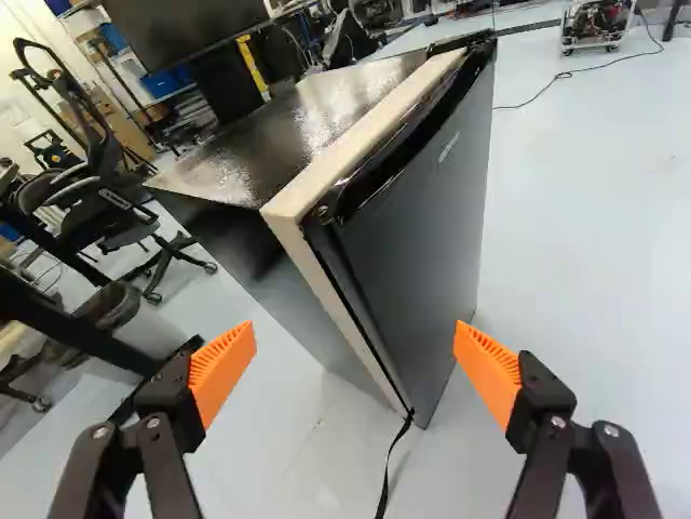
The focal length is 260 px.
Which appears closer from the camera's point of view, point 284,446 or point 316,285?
point 316,285

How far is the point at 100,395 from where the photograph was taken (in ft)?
3.875

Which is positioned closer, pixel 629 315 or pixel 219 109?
pixel 629 315

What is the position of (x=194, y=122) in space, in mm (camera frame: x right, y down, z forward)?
(-2491, -2271, 3930)

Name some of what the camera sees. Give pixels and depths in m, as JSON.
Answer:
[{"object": "fridge door", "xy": [416, 242], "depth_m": 0.331}]

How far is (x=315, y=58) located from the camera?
4.988 m

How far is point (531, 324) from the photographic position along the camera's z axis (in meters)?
0.865

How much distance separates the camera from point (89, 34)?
2.373 metres

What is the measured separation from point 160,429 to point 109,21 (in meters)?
3.983

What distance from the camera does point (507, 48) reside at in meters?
2.796

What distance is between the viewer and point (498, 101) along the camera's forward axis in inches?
79.19

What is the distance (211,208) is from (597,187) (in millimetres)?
1597

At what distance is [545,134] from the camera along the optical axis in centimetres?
156.4

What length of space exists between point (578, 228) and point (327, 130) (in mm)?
1221

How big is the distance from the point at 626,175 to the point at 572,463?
168.4 centimetres

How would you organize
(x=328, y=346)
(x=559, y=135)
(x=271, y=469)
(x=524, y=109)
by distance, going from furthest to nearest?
1. (x=524, y=109)
2. (x=559, y=135)
3. (x=271, y=469)
4. (x=328, y=346)

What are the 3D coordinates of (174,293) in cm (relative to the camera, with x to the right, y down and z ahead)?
(-109.3, 14.1, 153.8)

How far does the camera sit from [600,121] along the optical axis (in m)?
1.497
